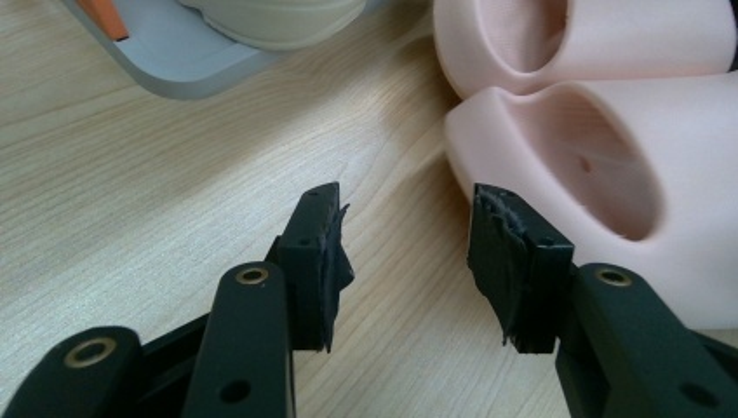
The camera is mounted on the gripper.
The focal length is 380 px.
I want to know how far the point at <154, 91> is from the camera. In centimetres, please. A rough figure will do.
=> 16 cm
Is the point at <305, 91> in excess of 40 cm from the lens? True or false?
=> false
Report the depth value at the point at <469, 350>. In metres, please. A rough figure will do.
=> 0.17 m
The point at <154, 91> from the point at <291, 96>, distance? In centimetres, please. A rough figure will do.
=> 6 cm
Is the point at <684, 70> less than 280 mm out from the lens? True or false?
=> true
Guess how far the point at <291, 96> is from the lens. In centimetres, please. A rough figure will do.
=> 19 cm
